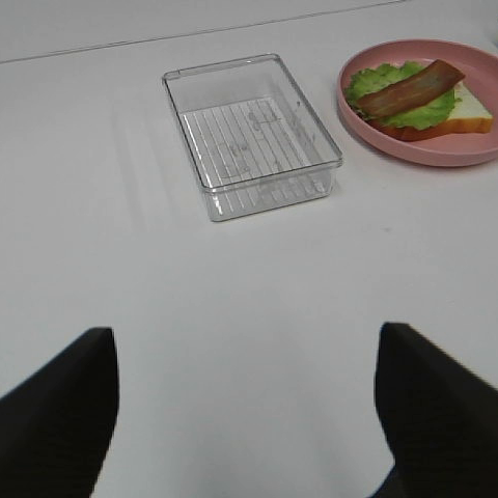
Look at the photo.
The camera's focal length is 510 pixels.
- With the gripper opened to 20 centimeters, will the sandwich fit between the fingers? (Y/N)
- Y
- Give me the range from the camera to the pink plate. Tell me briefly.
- Along the camera's viewing axis, the pink plate is 59.2 centimeters out.
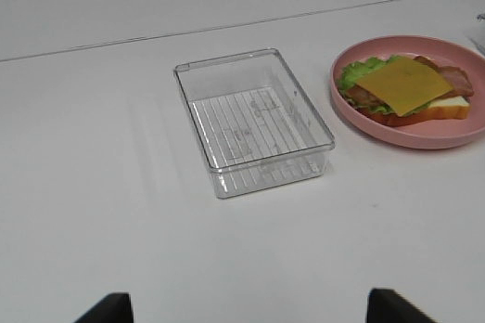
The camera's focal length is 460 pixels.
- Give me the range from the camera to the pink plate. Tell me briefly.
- Along the camera's viewing axis, the pink plate is 53.6 centimeters out.
